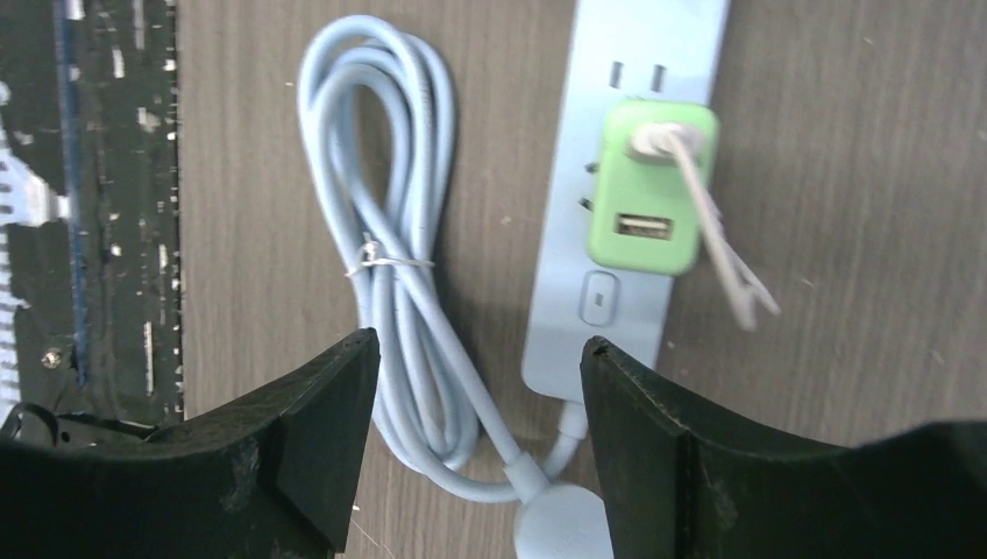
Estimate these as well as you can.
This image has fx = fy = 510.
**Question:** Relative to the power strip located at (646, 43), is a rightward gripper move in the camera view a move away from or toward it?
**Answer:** toward

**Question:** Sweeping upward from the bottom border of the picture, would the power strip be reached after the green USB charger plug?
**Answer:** yes

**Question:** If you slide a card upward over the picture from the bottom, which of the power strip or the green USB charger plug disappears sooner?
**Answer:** the green USB charger plug

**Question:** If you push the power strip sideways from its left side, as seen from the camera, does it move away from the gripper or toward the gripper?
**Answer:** away from the gripper

